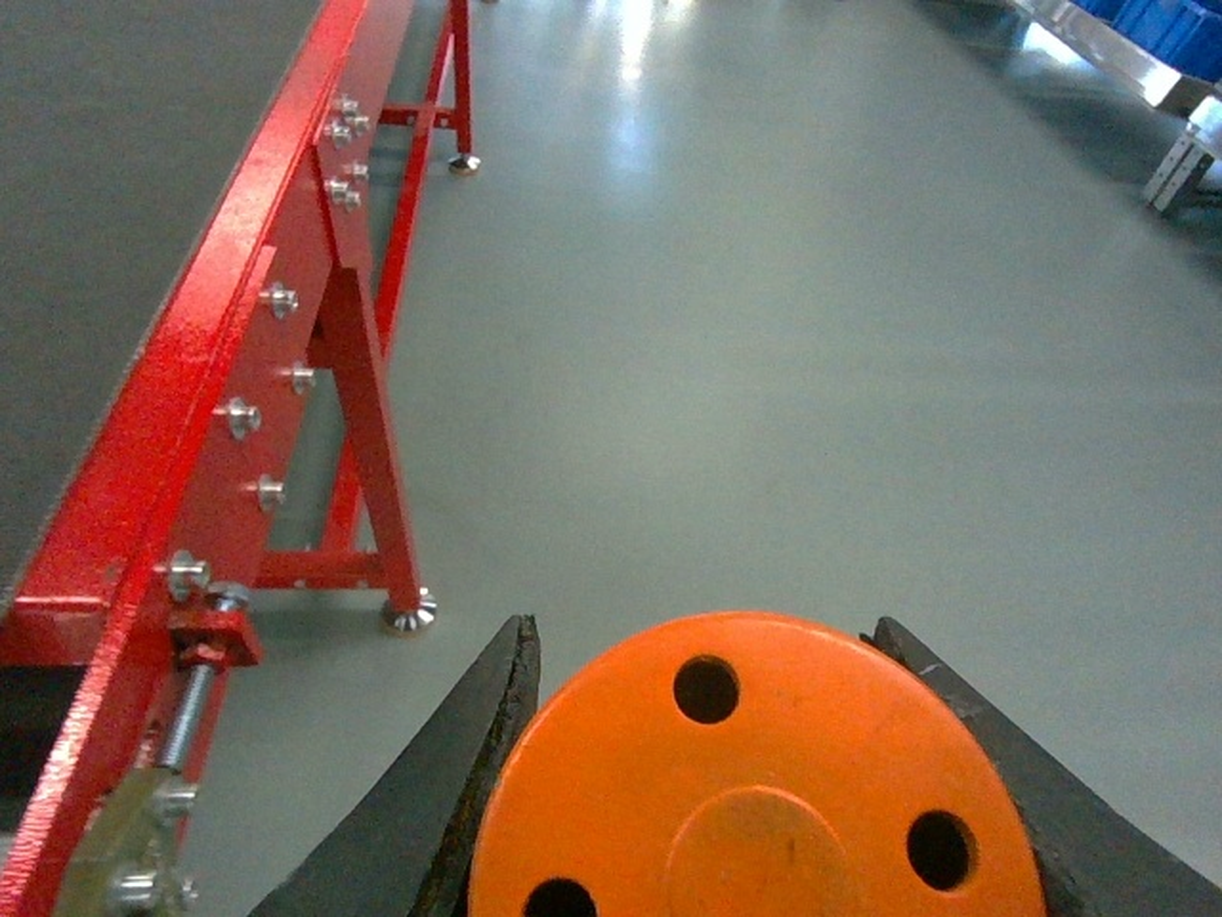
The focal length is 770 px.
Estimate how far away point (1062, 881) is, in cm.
6.3
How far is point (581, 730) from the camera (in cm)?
6.5
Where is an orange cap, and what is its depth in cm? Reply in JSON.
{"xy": [755, 784], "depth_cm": 6.2}
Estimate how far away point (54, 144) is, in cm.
45.8
